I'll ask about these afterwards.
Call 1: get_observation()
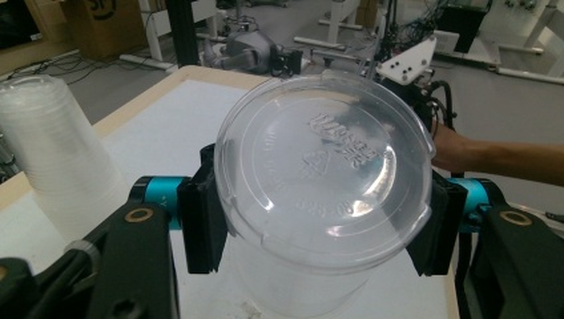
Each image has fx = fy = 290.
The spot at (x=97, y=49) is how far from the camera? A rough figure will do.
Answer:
Approximately 2.1m.
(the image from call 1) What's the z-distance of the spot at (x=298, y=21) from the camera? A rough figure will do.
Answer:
Roughly 3.3m.
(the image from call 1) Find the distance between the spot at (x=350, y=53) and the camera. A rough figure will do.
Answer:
About 2.5m.
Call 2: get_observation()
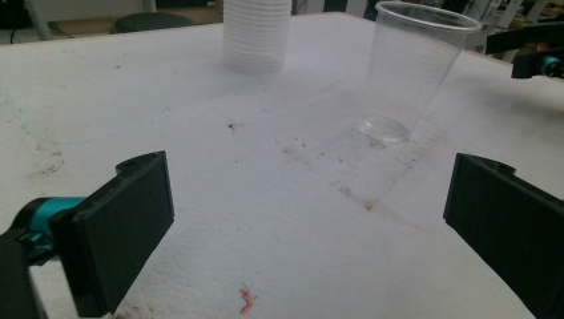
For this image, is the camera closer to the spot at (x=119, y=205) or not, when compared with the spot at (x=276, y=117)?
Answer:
Yes
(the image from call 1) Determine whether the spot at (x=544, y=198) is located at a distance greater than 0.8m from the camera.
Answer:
Yes
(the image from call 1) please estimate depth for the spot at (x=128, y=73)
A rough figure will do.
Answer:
I'd estimate 2.1m.
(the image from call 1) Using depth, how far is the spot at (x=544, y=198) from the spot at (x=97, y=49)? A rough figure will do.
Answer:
Around 2.9m, point to point.
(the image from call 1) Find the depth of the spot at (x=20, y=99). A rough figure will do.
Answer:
Roughly 0.2m from the viewpoint.
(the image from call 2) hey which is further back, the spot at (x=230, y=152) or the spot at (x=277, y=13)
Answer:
It would be the spot at (x=277, y=13).
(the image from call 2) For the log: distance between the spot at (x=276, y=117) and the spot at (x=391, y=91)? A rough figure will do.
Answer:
Roughly 0.1m in a straight line.
